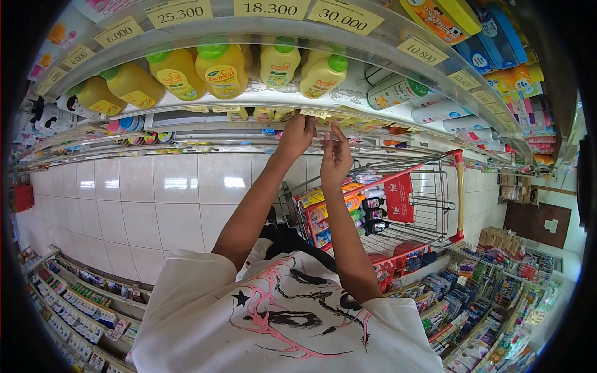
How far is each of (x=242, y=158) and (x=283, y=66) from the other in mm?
1266

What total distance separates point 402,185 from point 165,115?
101.0 cm

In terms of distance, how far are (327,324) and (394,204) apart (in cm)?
82.5

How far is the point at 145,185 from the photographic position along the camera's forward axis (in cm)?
123.7

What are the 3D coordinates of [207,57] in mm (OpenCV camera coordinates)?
(-94, -126, 143)

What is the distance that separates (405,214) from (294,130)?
77.6cm

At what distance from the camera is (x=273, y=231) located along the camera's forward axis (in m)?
1.346

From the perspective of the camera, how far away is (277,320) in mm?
211

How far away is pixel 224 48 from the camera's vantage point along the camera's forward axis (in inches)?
5.67

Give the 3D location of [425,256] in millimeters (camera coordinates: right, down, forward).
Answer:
(1357, 803, 1650)

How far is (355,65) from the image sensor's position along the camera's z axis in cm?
33.1

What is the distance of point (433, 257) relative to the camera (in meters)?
1.678

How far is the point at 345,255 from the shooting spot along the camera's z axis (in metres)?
0.374

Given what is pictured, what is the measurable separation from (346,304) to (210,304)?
0.223 meters

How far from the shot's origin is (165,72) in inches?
6.40

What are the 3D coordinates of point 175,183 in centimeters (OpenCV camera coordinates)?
(-98.6, 0.4, 126.4)

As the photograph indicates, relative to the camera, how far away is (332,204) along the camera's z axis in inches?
16.28
